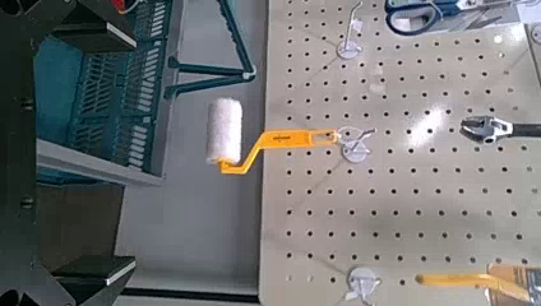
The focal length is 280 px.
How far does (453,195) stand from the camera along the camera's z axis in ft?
1.196

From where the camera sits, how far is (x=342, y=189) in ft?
1.276

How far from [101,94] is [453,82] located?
0.509 meters

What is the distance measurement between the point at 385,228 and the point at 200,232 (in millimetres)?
278

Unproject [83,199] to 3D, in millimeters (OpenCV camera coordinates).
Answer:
(-303, 72, 441)

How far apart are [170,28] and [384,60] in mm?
327

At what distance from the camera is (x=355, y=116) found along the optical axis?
416mm

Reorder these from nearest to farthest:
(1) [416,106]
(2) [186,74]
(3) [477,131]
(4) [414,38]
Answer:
(3) [477,131]
(1) [416,106]
(4) [414,38]
(2) [186,74]

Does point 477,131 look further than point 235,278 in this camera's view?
No

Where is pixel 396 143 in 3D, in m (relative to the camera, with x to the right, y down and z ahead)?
(0.178, -0.016, 0.395)

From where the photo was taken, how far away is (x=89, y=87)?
0.388 meters

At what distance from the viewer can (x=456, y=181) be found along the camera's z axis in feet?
1.211

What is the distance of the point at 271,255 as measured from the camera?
1.242 ft

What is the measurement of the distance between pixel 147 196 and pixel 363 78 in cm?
40.9

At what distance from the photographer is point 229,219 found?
0.440m

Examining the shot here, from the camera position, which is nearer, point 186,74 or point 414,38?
point 414,38

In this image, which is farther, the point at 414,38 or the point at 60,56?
the point at 414,38

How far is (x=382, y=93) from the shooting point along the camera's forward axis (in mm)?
420

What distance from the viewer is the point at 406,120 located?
1.320ft

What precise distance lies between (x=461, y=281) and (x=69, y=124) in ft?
1.655

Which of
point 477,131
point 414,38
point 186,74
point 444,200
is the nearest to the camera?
point 477,131

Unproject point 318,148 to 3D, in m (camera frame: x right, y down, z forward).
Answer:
(0.069, -0.009, 0.411)

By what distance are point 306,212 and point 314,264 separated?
0.228 feet
